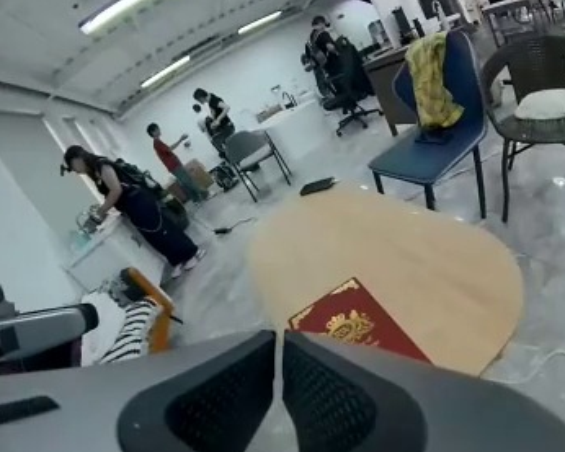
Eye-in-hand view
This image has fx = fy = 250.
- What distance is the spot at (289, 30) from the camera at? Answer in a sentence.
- The spot at (289, 30) appears at a camera distance of 445cm.
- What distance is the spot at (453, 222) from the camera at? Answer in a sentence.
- The spot at (453, 222) appears at a camera distance of 52cm.
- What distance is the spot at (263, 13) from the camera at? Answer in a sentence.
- The spot at (263, 13) appears at a camera distance of 414cm.
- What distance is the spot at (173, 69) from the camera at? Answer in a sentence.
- The spot at (173, 69) appears at a camera distance of 434cm.
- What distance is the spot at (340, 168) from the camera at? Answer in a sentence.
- The spot at (340, 168) appears at a camera distance of 222cm.
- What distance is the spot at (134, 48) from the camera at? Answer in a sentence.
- The spot at (134, 48) appears at a camera distance of 312cm.
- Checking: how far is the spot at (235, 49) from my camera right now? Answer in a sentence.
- The z-distance from the camera to the spot at (235, 49) is 440cm.
